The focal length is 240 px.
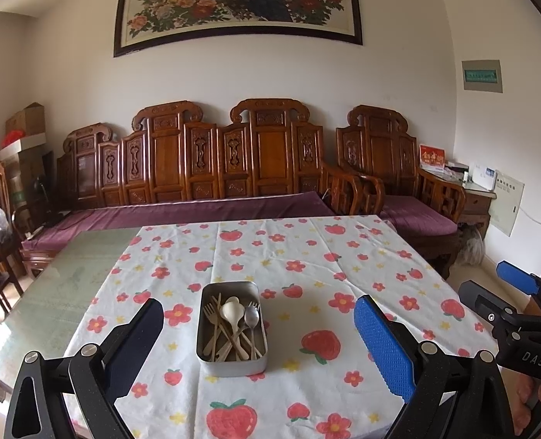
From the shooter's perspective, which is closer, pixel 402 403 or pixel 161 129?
pixel 402 403

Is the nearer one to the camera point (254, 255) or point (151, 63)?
point (254, 255)

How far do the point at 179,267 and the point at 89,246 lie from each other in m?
0.459

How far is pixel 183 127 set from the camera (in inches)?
55.74

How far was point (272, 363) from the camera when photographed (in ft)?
1.230

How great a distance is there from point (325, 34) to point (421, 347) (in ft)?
6.032

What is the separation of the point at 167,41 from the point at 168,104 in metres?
0.499

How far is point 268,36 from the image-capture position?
4.177 feet

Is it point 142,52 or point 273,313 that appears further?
point 142,52

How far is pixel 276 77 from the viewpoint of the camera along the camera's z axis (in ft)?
4.588

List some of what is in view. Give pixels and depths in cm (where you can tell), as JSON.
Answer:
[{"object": "utensils", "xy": [234, 327], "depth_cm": 42.7}, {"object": "metal tin", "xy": [231, 364], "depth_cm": 32.5}, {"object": "painting", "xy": [240, 0]}]

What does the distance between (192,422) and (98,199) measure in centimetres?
172.0

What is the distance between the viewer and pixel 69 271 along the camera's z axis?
0.580 m

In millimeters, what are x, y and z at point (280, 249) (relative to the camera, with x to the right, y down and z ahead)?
(32, 94, 742)

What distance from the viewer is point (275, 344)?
41.6 centimetres

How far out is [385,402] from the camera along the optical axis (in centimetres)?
27.7

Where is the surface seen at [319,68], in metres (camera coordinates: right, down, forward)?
(0.352, -1.049, 1.391)

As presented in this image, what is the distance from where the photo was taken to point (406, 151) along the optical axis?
1.569 meters
